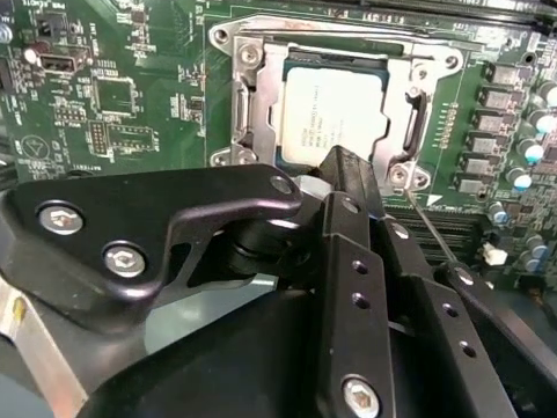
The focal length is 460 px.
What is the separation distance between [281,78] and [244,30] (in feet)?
0.075

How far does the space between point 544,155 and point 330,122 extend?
0.102 meters

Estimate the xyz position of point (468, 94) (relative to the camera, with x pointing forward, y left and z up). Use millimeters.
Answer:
(189, -81, 49)

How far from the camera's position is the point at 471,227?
222mm

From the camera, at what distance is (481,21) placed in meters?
0.172

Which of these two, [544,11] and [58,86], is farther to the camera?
[58,86]

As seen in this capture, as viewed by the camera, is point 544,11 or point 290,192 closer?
point 290,192

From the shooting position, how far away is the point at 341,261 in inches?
3.54

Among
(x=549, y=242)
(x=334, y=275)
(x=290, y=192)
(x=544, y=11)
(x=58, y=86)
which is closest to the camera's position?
(x=334, y=275)

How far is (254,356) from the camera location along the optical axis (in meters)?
0.070

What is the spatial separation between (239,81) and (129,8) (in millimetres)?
50

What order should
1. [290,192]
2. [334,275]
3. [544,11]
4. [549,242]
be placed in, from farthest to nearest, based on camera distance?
[549,242]
[544,11]
[290,192]
[334,275]

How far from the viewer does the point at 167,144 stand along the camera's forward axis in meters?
0.211

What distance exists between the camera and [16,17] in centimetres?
18.6

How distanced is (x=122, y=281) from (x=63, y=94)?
0.532 ft

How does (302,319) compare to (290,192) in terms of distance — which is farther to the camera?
(290,192)

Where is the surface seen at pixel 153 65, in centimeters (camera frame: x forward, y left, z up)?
(19.2, 5.1, 5.9)

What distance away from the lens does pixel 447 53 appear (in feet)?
0.591

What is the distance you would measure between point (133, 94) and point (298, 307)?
0.489ft

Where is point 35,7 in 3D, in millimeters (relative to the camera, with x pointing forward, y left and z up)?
(184, 95, 79)

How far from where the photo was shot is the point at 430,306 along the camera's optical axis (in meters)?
0.089

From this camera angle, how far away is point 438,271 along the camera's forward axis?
115 millimetres

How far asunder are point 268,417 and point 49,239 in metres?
0.040
